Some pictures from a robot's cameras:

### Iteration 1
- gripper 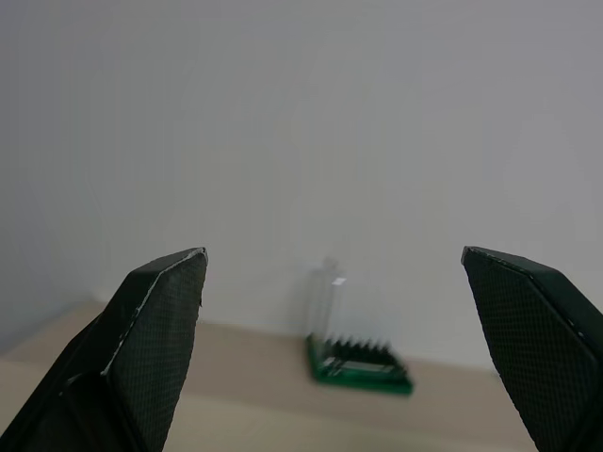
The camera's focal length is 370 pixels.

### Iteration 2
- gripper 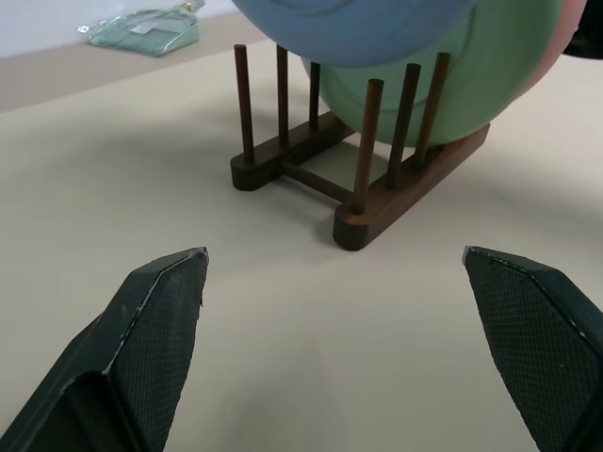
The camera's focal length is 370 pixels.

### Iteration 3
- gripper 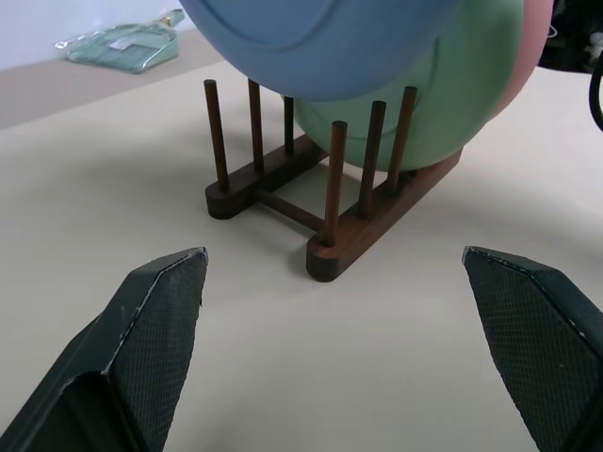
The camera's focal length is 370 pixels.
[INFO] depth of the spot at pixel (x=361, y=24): 14.6 cm
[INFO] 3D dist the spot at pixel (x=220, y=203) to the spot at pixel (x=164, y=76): 34.3 cm
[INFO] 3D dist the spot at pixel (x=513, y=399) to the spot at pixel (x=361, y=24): 13.7 cm
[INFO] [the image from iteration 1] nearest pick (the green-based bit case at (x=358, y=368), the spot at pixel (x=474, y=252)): The spot at pixel (x=474, y=252)
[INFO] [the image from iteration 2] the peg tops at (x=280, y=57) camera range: 24.8 cm
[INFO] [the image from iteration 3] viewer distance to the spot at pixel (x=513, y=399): 8.0 cm
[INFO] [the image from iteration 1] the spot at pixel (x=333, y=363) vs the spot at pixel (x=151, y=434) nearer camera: The spot at pixel (x=151, y=434)
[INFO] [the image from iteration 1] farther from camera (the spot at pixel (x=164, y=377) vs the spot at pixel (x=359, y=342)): The spot at pixel (x=359, y=342)
